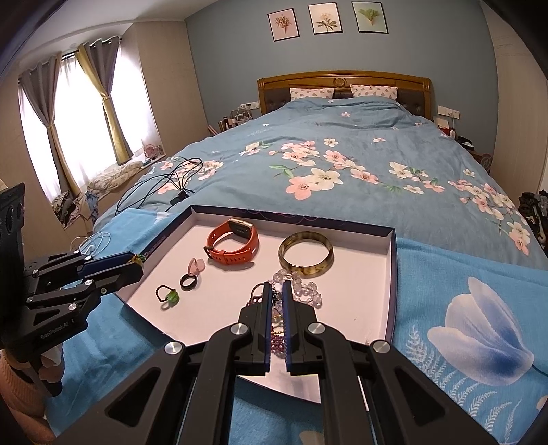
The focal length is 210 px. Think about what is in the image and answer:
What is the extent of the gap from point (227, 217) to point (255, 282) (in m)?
0.120

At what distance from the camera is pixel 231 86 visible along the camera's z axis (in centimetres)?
207.4

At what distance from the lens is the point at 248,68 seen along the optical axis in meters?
1.843

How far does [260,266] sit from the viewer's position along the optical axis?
237 mm

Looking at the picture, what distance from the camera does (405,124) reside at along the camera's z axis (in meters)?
1.130

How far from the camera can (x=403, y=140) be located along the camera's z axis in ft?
2.680

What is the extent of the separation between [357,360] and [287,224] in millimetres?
208

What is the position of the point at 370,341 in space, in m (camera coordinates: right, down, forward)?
(0.080, 0.089, 0.150)

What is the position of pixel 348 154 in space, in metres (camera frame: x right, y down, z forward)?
(0.267, -0.298, 0.690)

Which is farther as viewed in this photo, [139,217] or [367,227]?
[139,217]

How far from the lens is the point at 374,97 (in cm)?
132.7

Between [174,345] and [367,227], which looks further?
[367,227]

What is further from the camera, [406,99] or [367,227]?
[406,99]

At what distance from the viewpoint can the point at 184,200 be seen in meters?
0.567

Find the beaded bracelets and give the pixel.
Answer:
[305,291]

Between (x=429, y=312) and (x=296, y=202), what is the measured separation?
0.345 m

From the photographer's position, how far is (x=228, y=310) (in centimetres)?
19.9

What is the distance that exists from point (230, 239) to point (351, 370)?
0.248 m
